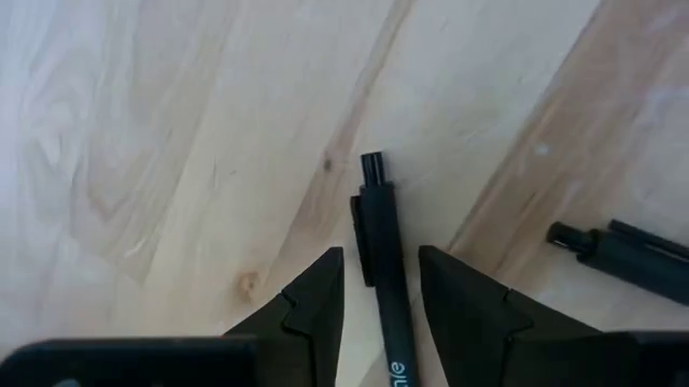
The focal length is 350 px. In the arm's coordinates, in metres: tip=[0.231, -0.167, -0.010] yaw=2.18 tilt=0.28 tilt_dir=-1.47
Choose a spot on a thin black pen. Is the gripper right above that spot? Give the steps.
Thin black pen: pixel (382, 282)
Where the gripper would land: (379, 258)
Error right in the image ≈ 0.001 m
Error up in the image ≈ -0.007 m
Image right, in the arm's axes = (cos(yaw), sin(yaw)) = (cos(2.18), sin(2.18)) = (-0.572, 0.820)
Image up, in the arm's axes = (-sin(yaw), cos(yaw)) = (-0.820, -0.572)
Move = error right × image right + error up × image up = 0.001 × (-0.572, 0.820) + (-0.007) × (-0.820, -0.572) = (0.005, 0.005) m
Goal = tip + move = (0.231, -0.167) + (0.005, 0.005) = (0.236, -0.162) m
Length of the move = √(0.005² + 0.005²) = 0.007 m
Lined up (within 0.02 m)? 0.007 < 0.02, so yes
